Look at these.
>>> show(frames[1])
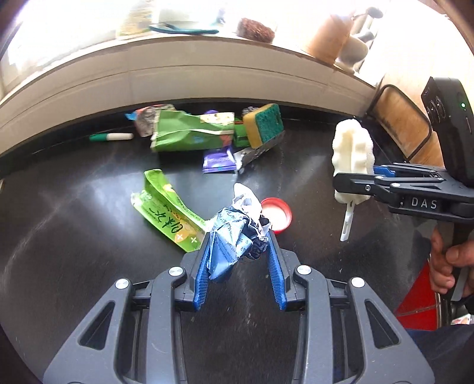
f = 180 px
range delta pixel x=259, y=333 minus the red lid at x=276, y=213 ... -3.5 inches
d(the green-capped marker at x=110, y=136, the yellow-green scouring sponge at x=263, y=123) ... 11.2 inches
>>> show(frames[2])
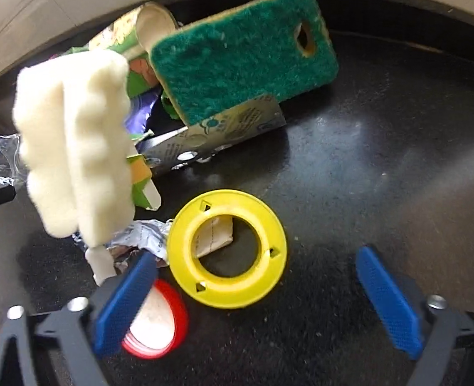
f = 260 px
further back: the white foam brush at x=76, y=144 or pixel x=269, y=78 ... Pixel x=269, y=78
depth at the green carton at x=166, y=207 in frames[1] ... 8.0 inches
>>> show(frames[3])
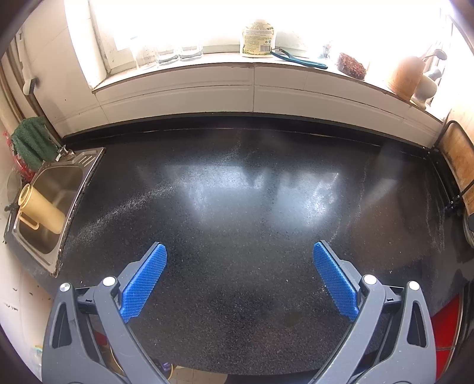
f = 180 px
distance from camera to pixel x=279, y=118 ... 16.0 inches
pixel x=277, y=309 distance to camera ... 8.9 inches
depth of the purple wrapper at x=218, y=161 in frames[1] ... 11.3 inches
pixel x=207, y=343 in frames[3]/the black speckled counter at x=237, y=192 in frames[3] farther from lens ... The black speckled counter at x=237, y=192 in frames[3]
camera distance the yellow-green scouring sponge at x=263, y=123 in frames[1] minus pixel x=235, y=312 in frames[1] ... 4.6 inches
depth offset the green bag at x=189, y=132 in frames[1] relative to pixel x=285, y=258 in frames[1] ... 6.5 inches
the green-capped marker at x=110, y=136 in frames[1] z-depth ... 10.6 inches
